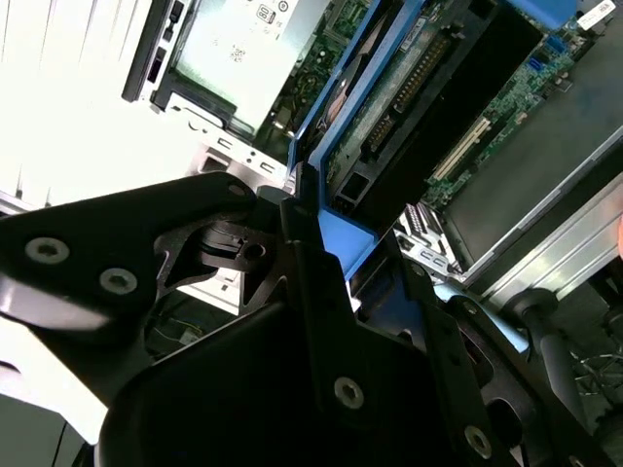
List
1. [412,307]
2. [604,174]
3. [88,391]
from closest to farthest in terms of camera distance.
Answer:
[88,391]
[412,307]
[604,174]

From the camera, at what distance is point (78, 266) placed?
6.7 centimetres

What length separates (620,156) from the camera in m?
0.29

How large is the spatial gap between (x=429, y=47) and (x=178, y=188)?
0.08 meters

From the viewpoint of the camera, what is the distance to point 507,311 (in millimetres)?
606

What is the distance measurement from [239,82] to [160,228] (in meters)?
0.24

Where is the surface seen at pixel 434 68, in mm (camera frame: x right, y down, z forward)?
(36, -47, 109)

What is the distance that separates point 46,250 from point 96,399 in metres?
0.03

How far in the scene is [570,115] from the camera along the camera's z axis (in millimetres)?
366

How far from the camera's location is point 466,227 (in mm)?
419

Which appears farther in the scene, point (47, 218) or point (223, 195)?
point (223, 195)

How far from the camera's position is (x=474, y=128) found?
43.1cm

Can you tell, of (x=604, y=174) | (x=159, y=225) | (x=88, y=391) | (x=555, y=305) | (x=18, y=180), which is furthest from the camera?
(x=555, y=305)

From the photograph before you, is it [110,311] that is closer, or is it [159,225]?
[110,311]

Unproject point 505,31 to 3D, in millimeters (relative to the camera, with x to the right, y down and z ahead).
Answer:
(51, -52, 99)

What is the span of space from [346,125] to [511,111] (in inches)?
14.25

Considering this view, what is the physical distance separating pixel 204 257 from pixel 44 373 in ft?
0.15

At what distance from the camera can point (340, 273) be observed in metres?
0.10

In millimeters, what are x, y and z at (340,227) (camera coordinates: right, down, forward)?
(10, -1, 126)

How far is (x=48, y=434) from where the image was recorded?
1.01 m

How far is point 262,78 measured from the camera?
0.947ft

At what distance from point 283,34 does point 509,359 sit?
253 millimetres

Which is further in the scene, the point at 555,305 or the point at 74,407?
the point at 555,305
